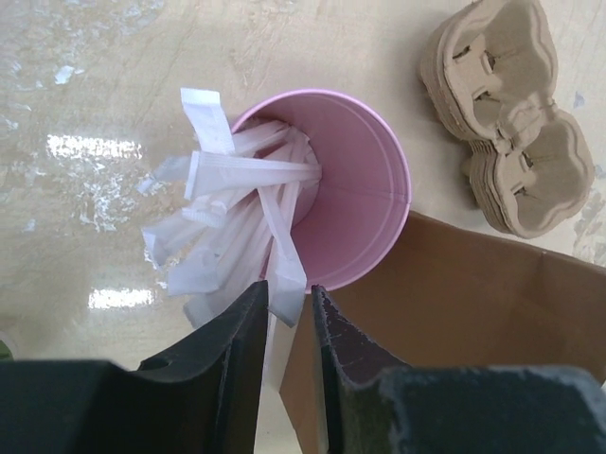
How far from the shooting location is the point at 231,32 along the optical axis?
0.985 feet

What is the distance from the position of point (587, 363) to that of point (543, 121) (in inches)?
11.43

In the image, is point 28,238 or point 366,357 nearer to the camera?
point 366,357

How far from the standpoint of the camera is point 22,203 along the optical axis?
0.28 metres

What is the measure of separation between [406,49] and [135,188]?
0.905ft

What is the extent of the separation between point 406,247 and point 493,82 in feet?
0.73

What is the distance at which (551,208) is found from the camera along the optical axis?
0.36 metres

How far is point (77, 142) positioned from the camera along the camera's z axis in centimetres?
28.2

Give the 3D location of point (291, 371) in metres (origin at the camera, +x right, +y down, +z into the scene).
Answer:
(-0.018, 0.138, 0.359)

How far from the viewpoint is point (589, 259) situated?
47.6cm

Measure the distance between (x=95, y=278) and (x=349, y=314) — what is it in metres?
0.21

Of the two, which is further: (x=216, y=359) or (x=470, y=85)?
(x=470, y=85)

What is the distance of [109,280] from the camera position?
1.006 feet

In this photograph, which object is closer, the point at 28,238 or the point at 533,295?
the point at 533,295

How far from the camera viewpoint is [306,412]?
0.31m

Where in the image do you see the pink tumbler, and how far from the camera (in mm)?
[350, 199], 264 mm

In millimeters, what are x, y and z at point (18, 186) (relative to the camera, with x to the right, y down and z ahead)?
(-220, -33, 275)

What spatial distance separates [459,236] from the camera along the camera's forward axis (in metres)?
0.18

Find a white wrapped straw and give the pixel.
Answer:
[281,256]
